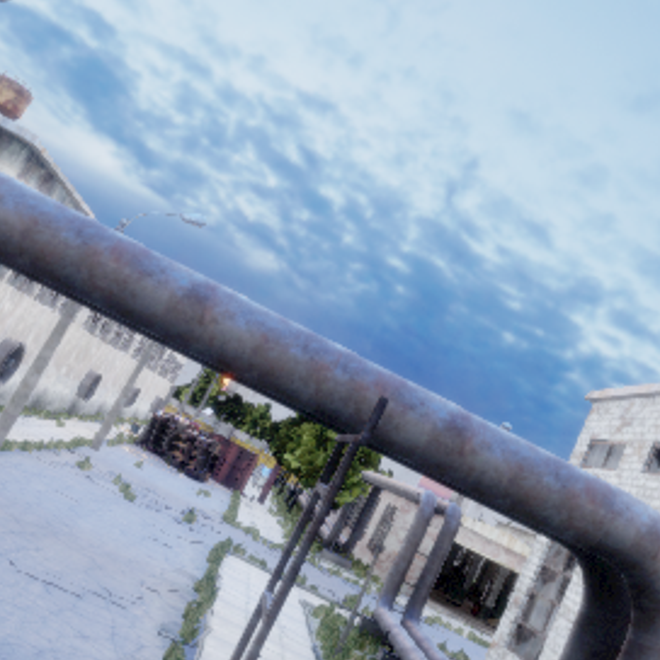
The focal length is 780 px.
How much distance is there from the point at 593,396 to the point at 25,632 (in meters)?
21.0

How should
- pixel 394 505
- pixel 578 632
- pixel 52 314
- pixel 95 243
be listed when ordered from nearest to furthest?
pixel 95 243 < pixel 578 632 < pixel 52 314 < pixel 394 505

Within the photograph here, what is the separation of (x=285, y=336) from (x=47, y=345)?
22257 mm

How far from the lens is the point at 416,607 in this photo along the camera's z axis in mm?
26161

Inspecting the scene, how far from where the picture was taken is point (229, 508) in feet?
137

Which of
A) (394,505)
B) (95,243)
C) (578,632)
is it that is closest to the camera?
(95,243)

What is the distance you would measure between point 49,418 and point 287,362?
144 feet

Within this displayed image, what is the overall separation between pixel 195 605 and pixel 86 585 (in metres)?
3.72

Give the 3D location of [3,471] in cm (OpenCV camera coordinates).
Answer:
(-1008, 445, 2519)

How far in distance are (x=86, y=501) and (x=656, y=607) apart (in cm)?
2376

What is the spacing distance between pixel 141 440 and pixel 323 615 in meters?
35.1

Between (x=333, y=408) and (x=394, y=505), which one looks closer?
(x=333, y=408)

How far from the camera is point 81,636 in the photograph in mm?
14100

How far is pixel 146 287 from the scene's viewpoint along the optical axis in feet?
19.2

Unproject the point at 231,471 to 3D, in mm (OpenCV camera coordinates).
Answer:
(-7068, 10570, 58453)

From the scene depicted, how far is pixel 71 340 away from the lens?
45.5 m

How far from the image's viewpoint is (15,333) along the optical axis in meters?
36.4

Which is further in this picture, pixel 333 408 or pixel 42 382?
pixel 42 382

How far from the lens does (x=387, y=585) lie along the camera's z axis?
2627cm

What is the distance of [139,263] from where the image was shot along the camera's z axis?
591 centimetres

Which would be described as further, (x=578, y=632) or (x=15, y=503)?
(x=15, y=503)

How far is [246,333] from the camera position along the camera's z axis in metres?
5.89

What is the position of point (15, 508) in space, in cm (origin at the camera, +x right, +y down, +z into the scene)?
(-818, 471, 2121)
